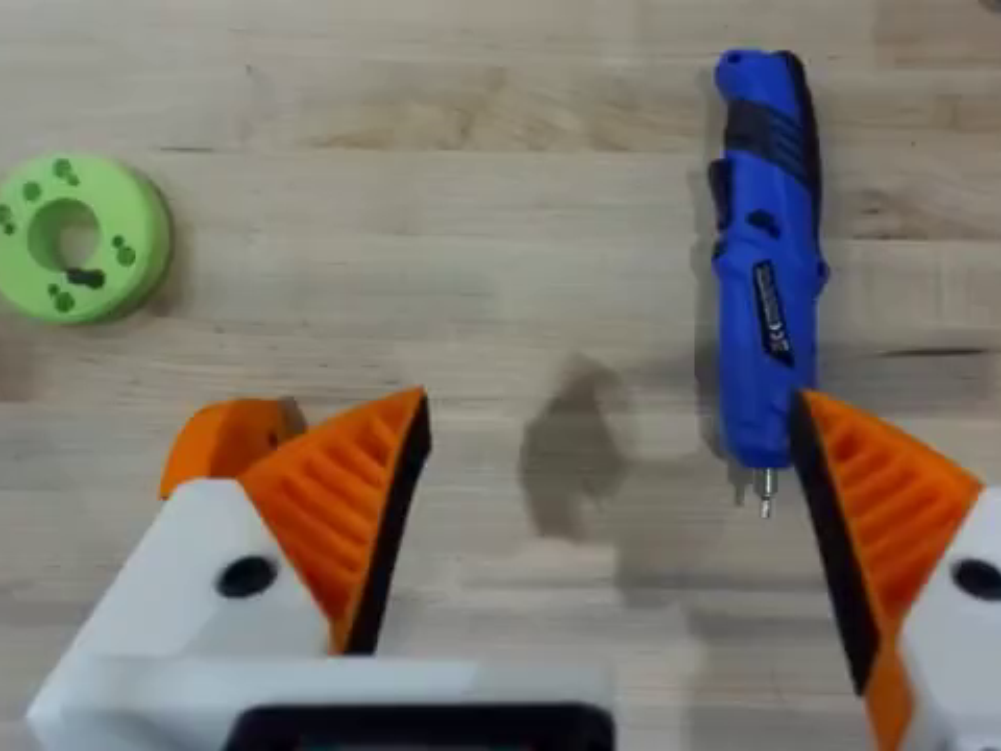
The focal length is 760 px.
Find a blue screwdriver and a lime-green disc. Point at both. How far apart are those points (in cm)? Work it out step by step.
Blue screwdriver: pixel (768, 261), depth ≈ 35.7 cm
Lime-green disc: pixel (63, 186), depth ≈ 39.0 cm
Gap across the image ≈ 35.6 cm
Depth gap = 39.0 - 35.7 = 3.3 cm
Straight-line distance = √(gap across the image² + depth gap²) = √(35.6² + 3.3²) = 35.8 cm
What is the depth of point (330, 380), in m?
0.401
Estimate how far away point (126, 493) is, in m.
0.400
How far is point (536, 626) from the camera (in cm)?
39.1
